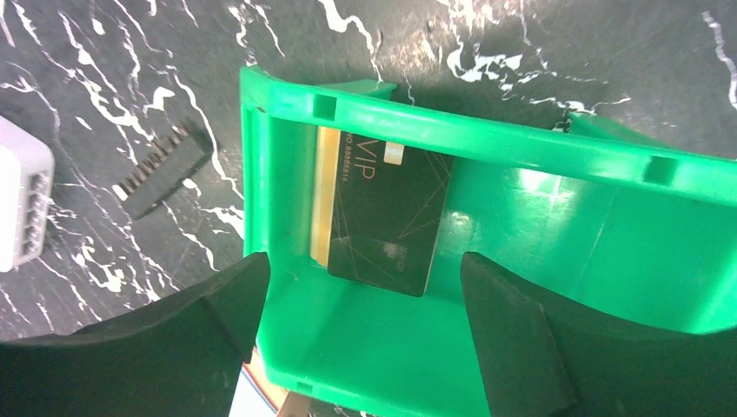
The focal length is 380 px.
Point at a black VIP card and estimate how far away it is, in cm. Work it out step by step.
Position in the image: (392, 175)
Opposite edges: (333, 204), (438, 226)
Size in pixels = √((438 − 333)² + (226 − 204)²) = 107 px
Real size ≈ 5.4 cm
Depth = focal length × real size ÷ size in pixels = 380 × 5.4 ÷ 107 = 19.2 cm
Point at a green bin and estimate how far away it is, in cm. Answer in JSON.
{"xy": [597, 208], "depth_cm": 17.3}
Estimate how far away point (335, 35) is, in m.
0.175
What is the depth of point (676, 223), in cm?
12.7
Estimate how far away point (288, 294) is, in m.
0.195
